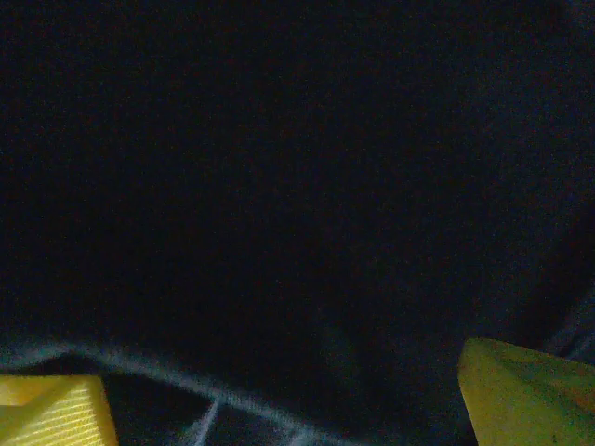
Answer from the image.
Q1. How far off is point (x=384, y=253) from whoever took this picture (mm)? A rough figure will do. Digits only.
A1. 110

Q2. Do you think point (x=151, y=306) or point (x=362, y=236) is closer to the camera?
A2. point (x=151, y=306)

Q3. Okay, point (x=191, y=280) versus point (x=357, y=421): which one's closer to the camera?
A3. point (x=191, y=280)

Q4. Under 200 mm from the camera, point (x=422, y=409)?
A4. Yes.

Q5. What is the depth value of point (x=298, y=422) (mm)? A rough figure will do. Digits only.
A5. 116

Q6. Straight-line distance, point (x=191, y=280) to point (x=357, y=421) (mm)? A rough figure will do. Digits only.
A6. 84

